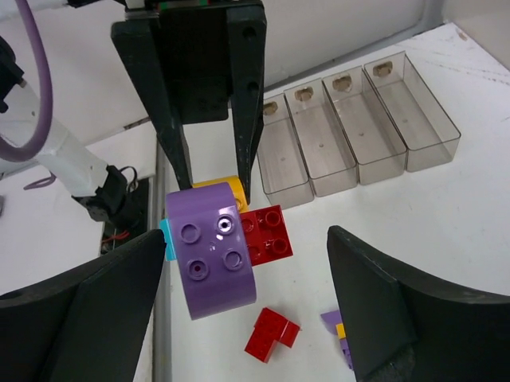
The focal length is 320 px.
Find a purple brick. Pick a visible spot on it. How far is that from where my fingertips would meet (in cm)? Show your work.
Where the fingertips would meet: pixel (245, 233), depth: about 14.9 cm
Purple brick: pixel (208, 236), depth: about 14.5 cm
Forward = object depth - fingertip depth = 14.5 - 14.9 = -0.4 cm
Right of the fingertips: about -1.7 cm
Down from the fingertips: about 0.1 cm
Straight-line distance = sqrt(forward^2 + right^2 + down^2) = sqrt((-0.4)^2 + (-1.7)^2 + 0.1^2) = 1.7 cm
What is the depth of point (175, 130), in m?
0.21
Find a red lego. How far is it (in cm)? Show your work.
Position in the image: (266, 236)
Edges: (259, 209), (272, 260)
Apparent size = sqrt((272 - 259)^2 + (260 - 209)^2) = 53 px
Physical size: about 3.1 cm
Depth = focal length * physical size / apparent size = 320 * 3.1 / 53 = 18.7 cm
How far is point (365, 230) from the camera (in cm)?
49.7
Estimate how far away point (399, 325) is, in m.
0.07
